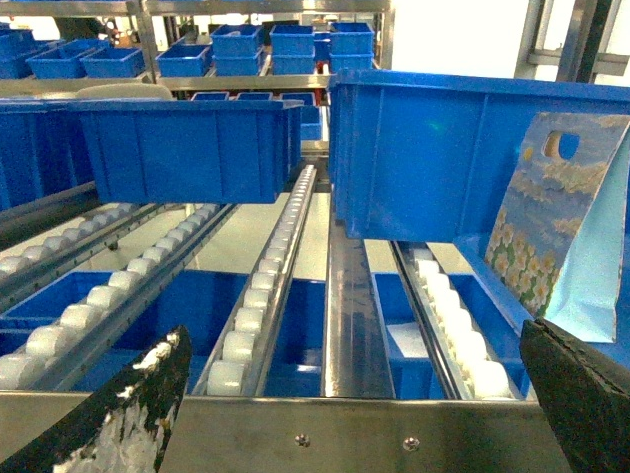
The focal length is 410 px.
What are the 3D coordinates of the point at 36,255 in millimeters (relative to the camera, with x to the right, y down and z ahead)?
(-327, 22, 481)

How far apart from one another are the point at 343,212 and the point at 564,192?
0.225 m

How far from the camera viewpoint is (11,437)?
0.669ft

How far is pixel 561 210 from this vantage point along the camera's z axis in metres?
0.276

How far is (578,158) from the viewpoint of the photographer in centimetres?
27.0

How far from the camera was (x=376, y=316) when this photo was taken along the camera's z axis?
0.294 m

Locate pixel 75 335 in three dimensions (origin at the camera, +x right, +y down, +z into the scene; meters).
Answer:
(-0.192, 0.080, 0.326)

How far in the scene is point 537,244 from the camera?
298 millimetres

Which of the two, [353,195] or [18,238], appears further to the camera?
[18,238]

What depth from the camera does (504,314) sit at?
0.948ft

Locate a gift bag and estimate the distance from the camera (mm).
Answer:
(565,226), 268 mm

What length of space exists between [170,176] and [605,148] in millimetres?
607

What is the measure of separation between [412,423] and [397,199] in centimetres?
26.2

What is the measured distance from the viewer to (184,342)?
3.76 inches

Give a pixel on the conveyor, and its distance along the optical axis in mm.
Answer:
(266, 288), 401 mm

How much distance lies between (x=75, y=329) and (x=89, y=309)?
23mm

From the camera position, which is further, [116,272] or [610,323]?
[116,272]

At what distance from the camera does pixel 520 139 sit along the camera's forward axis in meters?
0.394

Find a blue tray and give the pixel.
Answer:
(467, 288)

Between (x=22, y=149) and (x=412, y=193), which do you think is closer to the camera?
(x=412, y=193)

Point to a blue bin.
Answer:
(187,147)
